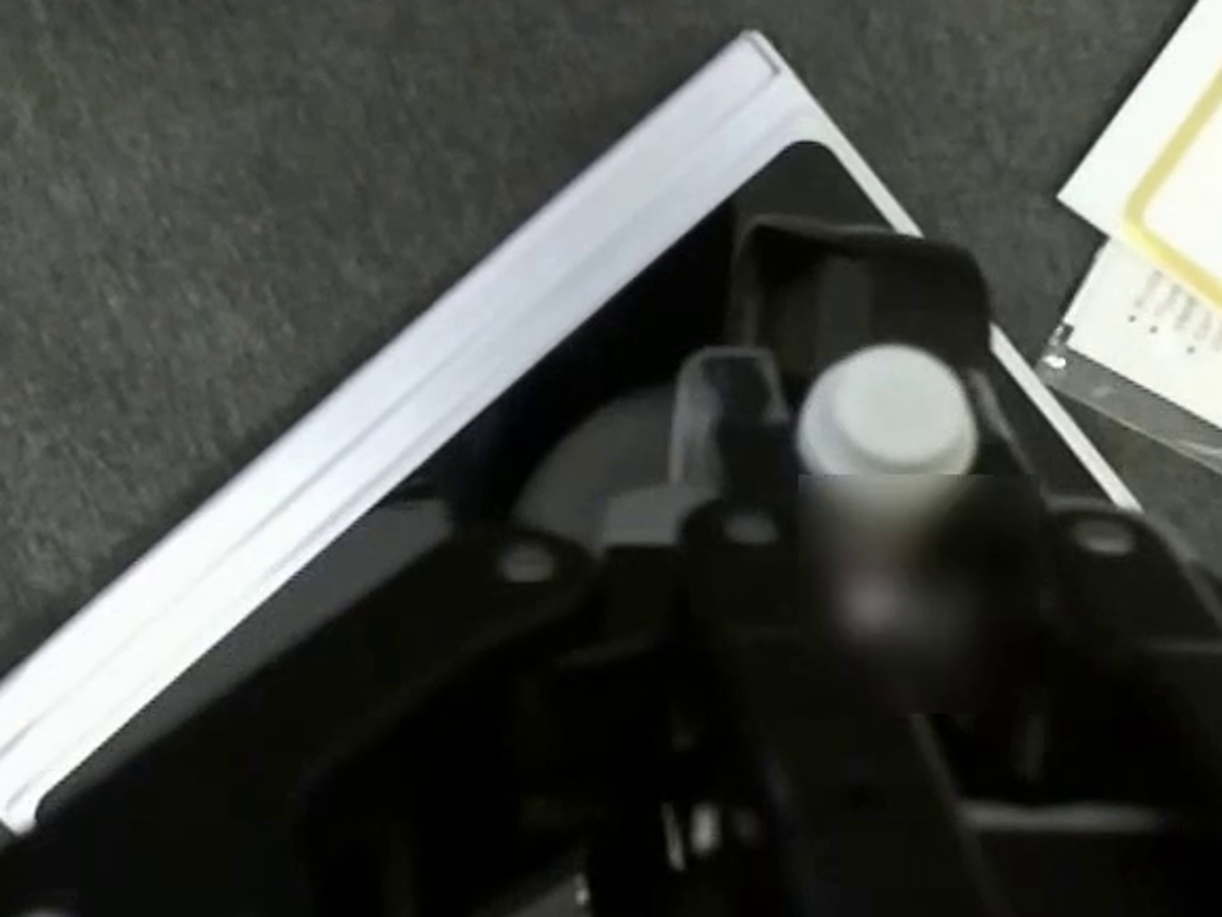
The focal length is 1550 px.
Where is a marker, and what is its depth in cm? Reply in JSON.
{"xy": [886, 405], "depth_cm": 14.3}
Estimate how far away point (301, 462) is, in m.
0.290
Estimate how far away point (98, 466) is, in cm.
29.1
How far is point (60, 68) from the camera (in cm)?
28.0
